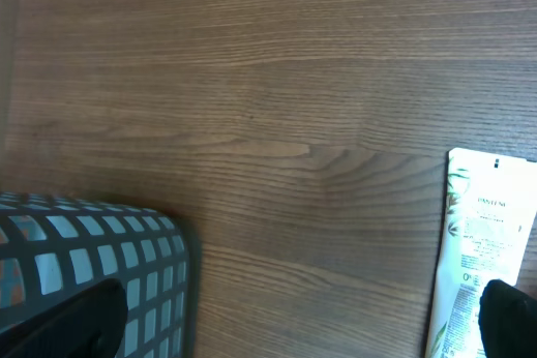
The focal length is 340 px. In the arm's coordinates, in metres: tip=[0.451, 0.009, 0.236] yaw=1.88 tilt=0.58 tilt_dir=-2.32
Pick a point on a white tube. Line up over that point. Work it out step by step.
White tube: at (496, 183)
Going straight down, the gripper lands at: (372, 226)
Error right in the picture ≈ 0.102 m
Error up in the picture ≈ 0.040 m
Picture right, in the arm's axes = (cos(yaw), sin(yaw)) = (cos(1.88), sin(1.88)) = (-0.304, 0.953)
Picture up, in the arm's axes = (-sin(yaw), cos(yaw)) = (-0.953, -0.304)
Move = error right × picture right + error up × picture up = 0.102 × (-0.304, 0.953) + 0.040 × (-0.953, -0.304) = (-0.069, 0.085) m
New position = tip + move = (0.451, 0.009) + (-0.069, 0.085) = (0.382, 0.094) m
Distance to move = √((-0.069)² + 0.085²) = 0.109 m
Already lined up (within 0.02 m)? 0.109 ≥ 0.02, so no
